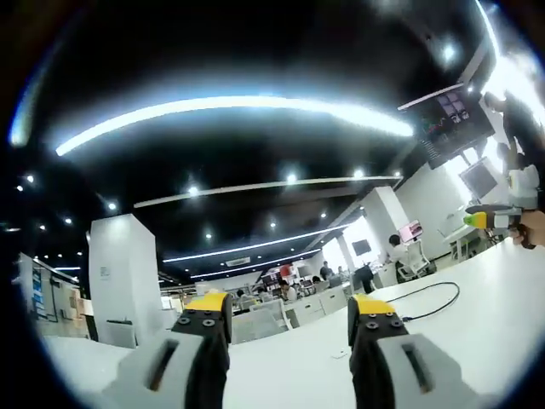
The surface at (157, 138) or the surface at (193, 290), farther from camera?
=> surface at (193, 290)
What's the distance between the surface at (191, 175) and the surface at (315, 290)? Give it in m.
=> 3.13
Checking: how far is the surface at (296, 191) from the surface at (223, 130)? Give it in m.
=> 2.12
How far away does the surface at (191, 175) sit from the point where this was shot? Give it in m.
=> 2.52
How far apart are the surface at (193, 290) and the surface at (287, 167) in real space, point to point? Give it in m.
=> 4.90
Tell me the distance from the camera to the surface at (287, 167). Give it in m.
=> 3.10
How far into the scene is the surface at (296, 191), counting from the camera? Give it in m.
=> 3.81
